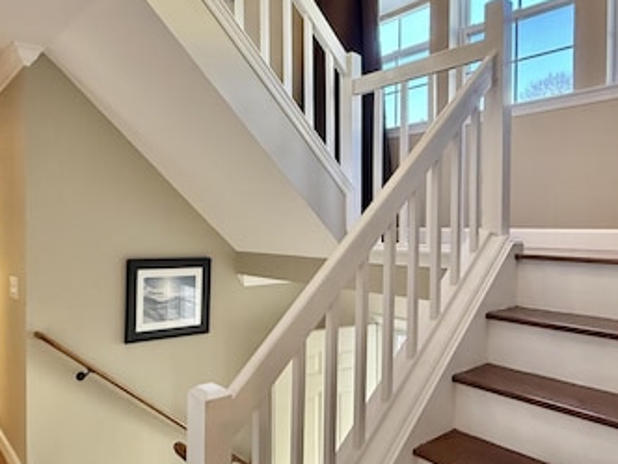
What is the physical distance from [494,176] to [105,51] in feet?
5.72

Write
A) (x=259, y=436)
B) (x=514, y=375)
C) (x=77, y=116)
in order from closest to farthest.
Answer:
1. (x=259, y=436)
2. (x=514, y=375)
3. (x=77, y=116)

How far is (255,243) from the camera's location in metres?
3.27

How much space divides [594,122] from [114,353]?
293 centimetres

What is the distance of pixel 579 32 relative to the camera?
3.04 metres

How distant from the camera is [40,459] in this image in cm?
246

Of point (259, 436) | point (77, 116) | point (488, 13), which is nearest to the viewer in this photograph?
point (259, 436)

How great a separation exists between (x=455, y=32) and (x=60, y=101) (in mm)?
2560

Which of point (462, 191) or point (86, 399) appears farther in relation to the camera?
point (86, 399)

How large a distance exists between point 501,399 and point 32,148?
93.3 inches

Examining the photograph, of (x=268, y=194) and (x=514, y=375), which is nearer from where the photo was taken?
(x=514, y=375)

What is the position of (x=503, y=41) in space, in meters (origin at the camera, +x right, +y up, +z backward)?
(0.68, 0.69, -2.01)

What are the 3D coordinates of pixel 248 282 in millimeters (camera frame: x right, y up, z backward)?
(-470, -369, -3646)

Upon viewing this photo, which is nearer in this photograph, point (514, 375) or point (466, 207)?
point (514, 375)

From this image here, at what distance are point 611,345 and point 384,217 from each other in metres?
0.71

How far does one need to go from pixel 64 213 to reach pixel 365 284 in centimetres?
184

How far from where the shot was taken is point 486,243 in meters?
1.96

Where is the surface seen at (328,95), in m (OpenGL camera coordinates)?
(0.07, 0.71, -2.71)

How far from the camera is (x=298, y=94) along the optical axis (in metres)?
4.06

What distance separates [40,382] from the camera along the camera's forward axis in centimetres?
246

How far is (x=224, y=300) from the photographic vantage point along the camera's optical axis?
3505mm

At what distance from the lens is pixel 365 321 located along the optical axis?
1.49 meters

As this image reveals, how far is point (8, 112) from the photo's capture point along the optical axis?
2.69 meters
